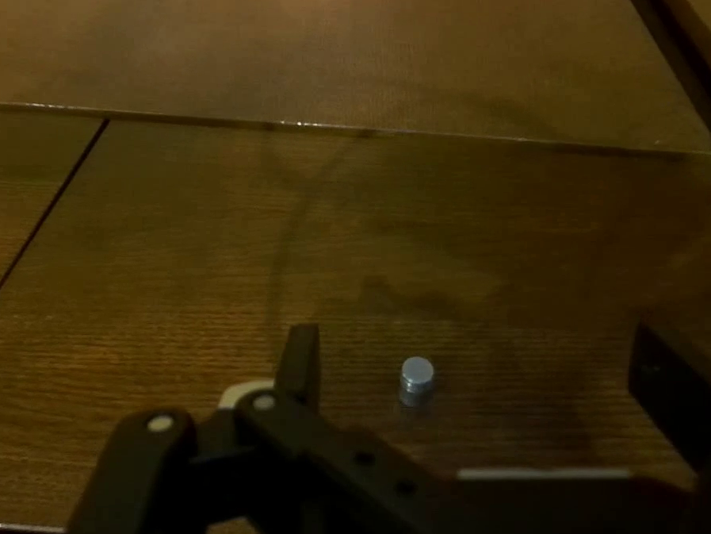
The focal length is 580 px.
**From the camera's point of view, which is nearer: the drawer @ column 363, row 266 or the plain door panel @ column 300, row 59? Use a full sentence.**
From the camera's viewpoint, the closer of the drawer @ column 363, row 266 and the plain door panel @ column 300, row 59 is the drawer.

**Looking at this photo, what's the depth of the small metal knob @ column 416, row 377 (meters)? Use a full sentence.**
From the viewpoint of this photo, the small metal knob @ column 416, row 377 is 0.204 m away.

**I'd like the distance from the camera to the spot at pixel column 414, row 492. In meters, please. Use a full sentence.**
As far as I can tell, the spot at pixel column 414, row 492 is 0.083 m from the camera.

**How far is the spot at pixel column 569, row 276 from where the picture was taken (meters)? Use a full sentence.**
From the viewpoint of this photo, the spot at pixel column 569, row 276 is 0.259 m away.

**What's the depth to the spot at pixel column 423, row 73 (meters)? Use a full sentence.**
Relative to the camera, the spot at pixel column 423, row 73 sits at a depth of 0.379 m.

